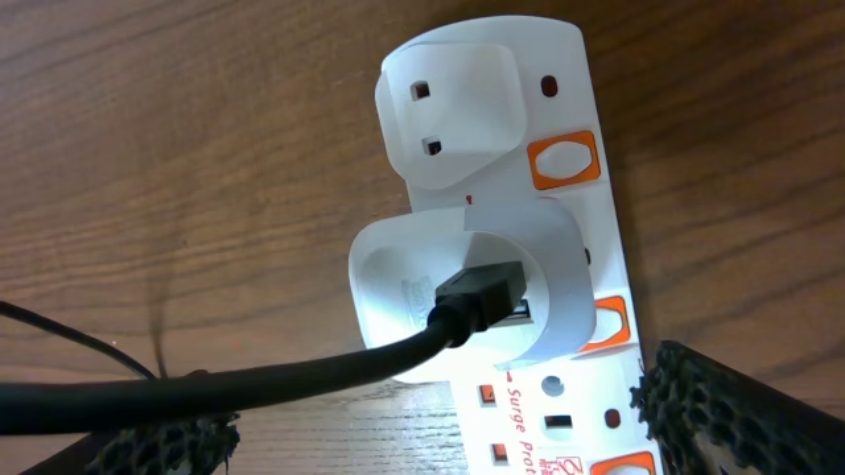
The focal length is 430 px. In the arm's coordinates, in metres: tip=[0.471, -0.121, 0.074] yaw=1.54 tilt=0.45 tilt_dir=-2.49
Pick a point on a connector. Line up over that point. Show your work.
Connector: at (479, 296)
Going straight down, the gripper lands at: (448, 348)
Error right in the image ~ 0.014 m
Error up in the image ~ 0.024 m
Image right, in the arm's axes = (cos(yaw), sin(yaw)) = (cos(1.54), sin(1.54)) = (0.031, 1.000)
Image up, in the arm's axes = (-sin(yaw), cos(yaw)) = (-1.000, 0.031)
Move = error right * image right + error up * image up = 0.014 * (0.031, 1.000) + 0.024 * (-1.000, 0.031) = (-0.024, 0.015) m
Target = tip + move = (0.471, -0.121) + (-0.024, 0.015) = (0.447, -0.106) m
Length of the move = sqrt((-0.024)**2 + 0.015**2) = 0.028 m
Lined up before the move (within 0.02 m)? 0.028 >= 0.02, so no
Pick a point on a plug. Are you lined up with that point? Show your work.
Plug: at (450, 104)
Going straight down, the gripper lands at: (448, 348)
Error right in the image ~ -0.005 m
Error up in the image ~ 0.073 m
Image right, in the arm's axes = (cos(yaw), sin(yaw)) = (cos(1.54), sin(1.54)) = (0.031, 1.000)
Image up, in the arm's axes = (-sin(yaw), cos(yaw)) = (-1.000, 0.031)
Move = error right * image right + error up * image up = -0.005 * (0.031, 1.000) + 0.073 * (-1.000, 0.031) = (-0.073, -0.003) m
Target = tip + move = (0.471, -0.121) + (-0.073, -0.003) = (0.398, -0.124) m
Length of the move = sqrt((-0.073)**2 + (-0.003)**2) = 0.073 m
Lined up (within 0.02 m)? 0.073 >= 0.02, so no
